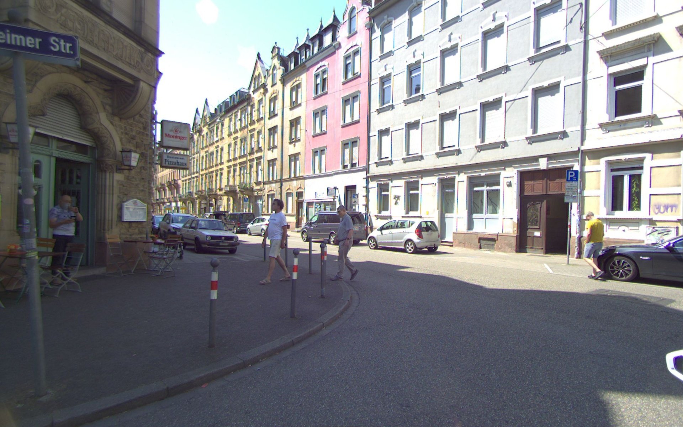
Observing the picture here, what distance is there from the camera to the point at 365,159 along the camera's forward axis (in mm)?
25426

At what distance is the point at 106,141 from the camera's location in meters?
8.33

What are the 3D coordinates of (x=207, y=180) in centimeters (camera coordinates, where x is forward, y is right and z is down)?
(5662, -2208, -556)

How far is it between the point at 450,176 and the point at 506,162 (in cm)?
339

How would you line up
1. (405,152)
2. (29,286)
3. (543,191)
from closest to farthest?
(29,286), (543,191), (405,152)

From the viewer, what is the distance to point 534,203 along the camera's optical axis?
1626 cm

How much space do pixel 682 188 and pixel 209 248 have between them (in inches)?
710

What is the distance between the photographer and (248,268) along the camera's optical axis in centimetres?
957

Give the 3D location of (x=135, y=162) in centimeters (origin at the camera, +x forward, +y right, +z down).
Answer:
(930, -553, -137)

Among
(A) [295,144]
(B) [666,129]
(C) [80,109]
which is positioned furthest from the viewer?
(A) [295,144]

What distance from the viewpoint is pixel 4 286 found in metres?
6.11

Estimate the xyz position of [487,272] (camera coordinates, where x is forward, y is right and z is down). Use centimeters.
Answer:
(971, 396, 151)

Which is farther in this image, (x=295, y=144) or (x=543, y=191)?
(x=295, y=144)

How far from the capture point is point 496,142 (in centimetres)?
1748

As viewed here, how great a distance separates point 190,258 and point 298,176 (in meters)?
22.7

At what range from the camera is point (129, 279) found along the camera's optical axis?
23.7 feet

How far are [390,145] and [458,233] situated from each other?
7.68m

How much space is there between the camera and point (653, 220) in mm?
12754

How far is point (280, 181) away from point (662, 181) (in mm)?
29650

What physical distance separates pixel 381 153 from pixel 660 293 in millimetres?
18423

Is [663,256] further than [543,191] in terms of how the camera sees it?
No

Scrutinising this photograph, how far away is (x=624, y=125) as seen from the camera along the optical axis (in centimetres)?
1342

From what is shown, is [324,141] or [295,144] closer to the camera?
[324,141]
